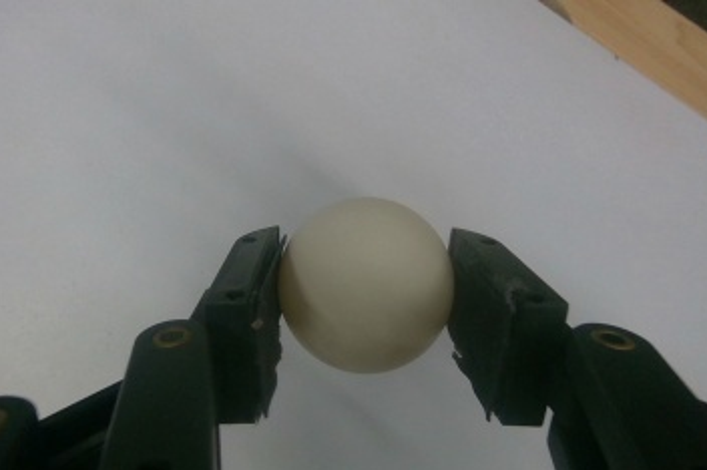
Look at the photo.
**Question:** What would you say the width of the ball located at (366, 276) is? No need to be exact. Tell me briefly.
**Answer:** About 0.04 meters across.

